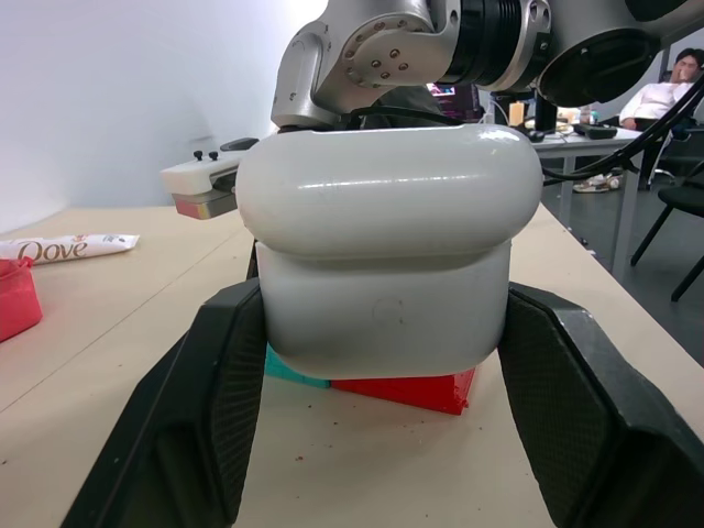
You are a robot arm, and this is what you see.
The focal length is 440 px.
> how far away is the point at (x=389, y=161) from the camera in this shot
Looks like 0.07 metres.
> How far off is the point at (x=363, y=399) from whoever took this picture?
0.24 metres.
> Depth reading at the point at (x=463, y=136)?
It's about 0.08 metres away.
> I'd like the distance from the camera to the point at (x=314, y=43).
0.26 metres.
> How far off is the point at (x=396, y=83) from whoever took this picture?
0.26 metres or so.
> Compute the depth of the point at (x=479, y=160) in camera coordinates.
It's roughly 0.07 metres from the lens.
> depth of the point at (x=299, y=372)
It's 0.09 metres away.
